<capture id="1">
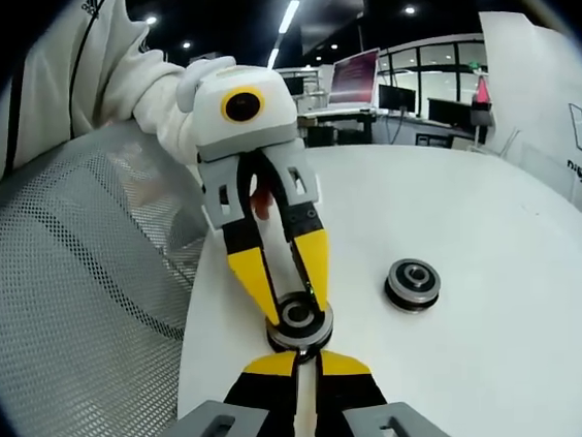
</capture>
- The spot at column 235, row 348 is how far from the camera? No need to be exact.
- Close to 122 mm.
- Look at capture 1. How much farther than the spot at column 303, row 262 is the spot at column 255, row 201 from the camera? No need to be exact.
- Around 74 mm deeper.
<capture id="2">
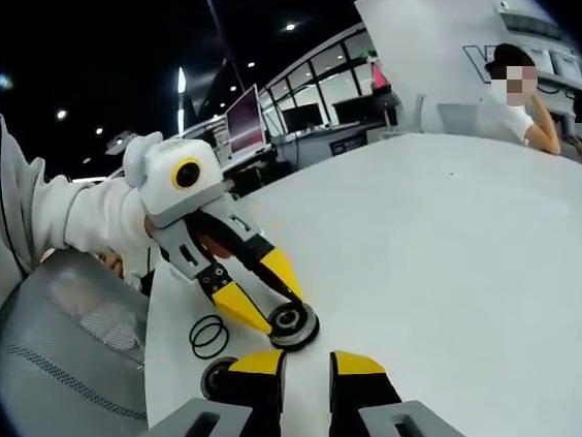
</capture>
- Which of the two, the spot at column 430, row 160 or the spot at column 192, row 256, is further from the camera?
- The spot at column 430, row 160, it's more distant.
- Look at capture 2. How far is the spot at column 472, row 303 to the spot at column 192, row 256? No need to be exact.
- approx 233 mm
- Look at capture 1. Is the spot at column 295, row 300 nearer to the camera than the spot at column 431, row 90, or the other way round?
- It looks like the spot at column 295, row 300 is nearer.
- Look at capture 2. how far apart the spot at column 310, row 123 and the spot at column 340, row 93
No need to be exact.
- They're about 1269 mm apart.
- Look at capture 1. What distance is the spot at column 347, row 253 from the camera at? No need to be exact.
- Approximately 195 mm.
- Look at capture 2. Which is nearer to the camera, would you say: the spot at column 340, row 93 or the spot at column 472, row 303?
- The spot at column 472, row 303, by the look of it.
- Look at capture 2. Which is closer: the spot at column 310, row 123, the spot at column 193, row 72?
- That would be the spot at column 193, row 72.
